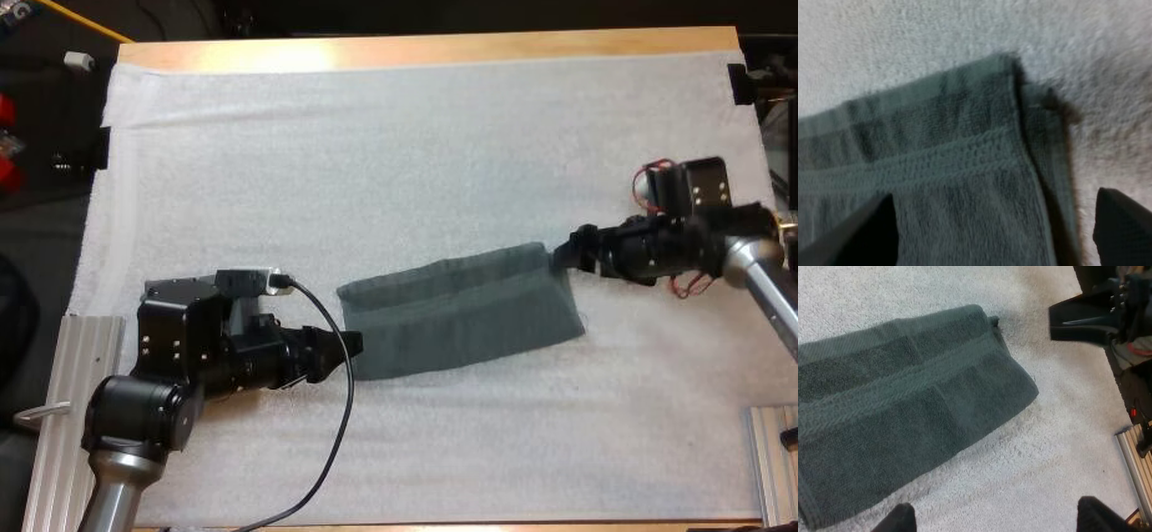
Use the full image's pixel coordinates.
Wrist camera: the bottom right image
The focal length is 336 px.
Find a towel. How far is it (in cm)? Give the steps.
Pixel: (898, 393)
Edge pixels: (851, 332), (930, 470)
Size in pixels = sqrt((930 - 851)^2 + (470 - 332)^2) = 159 px
Real size: about 13.6 cm
Depth = focal length * real size / size in pixels = 336 * 13.6 / 159 = 28.7 cm
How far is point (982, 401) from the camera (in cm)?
36.2
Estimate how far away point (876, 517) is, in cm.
26.1
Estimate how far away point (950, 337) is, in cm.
35.7
